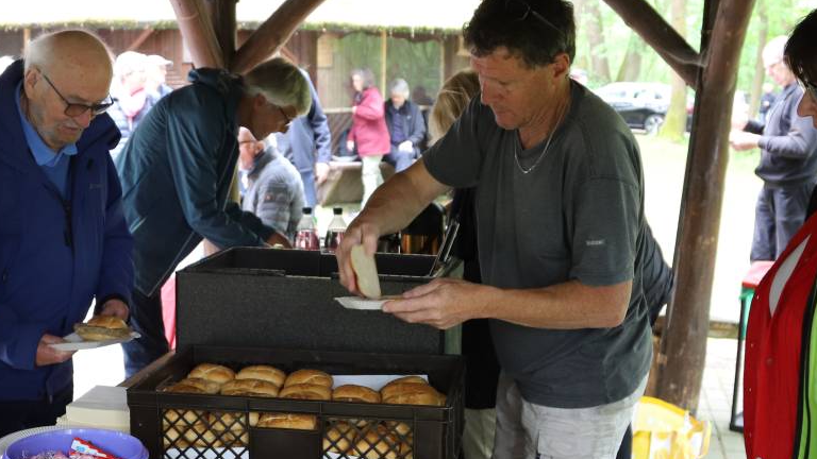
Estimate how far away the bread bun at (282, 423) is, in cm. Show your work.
Edge pixels: (254, 420), (318, 423)
Actual span ≈ 12.2 cm
Span in the image = √((318 − 254)² + (423 − 420)²) = 64 px
Focal length ≈ 1090 px
Distance = focal length × actual span ÷ span in the image = 1090 × 12.2 ÷ 64 = 207.8 cm
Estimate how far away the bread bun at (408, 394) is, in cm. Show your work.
Edge pixels: (380, 393), (443, 395)
Actual span ≈ 12.5 cm
Span in the image = √((443 − 380)² + (395 − 393)²) = 63 px
Distance = focal length × actual span ÷ span in the image = 1090 × 12.5 ÷ 63 = 216.3 cm
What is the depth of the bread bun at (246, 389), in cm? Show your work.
Edge pixels: (222, 386), (279, 389)
Actual span ≈ 11.5 cm
Span in the image = √((279 − 222)² + (389 − 386)²) = 57 px
Distance = focal length × actual span ÷ span in the image = 1090 × 11.5 ÷ 57 = 219.9 cm
